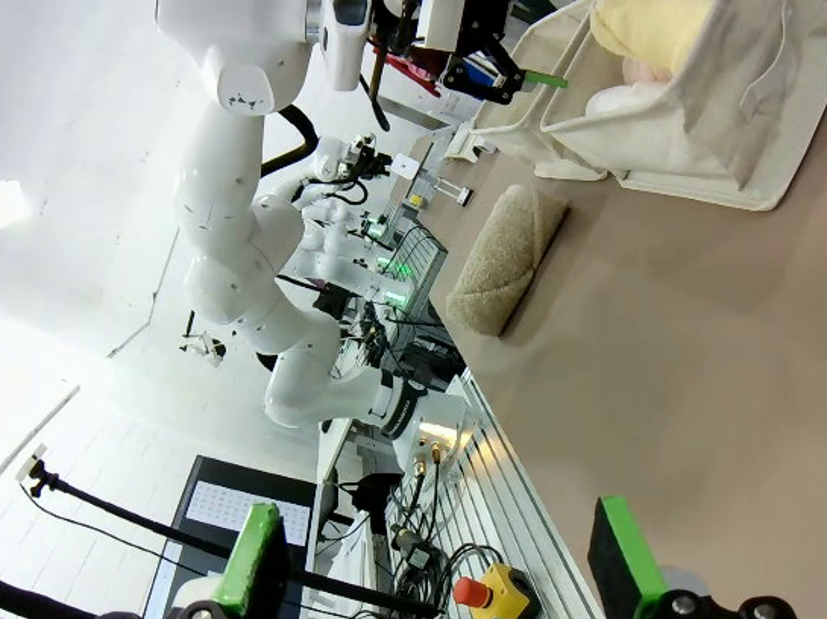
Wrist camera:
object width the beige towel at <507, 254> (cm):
9
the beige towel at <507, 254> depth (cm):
71
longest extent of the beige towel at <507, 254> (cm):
20
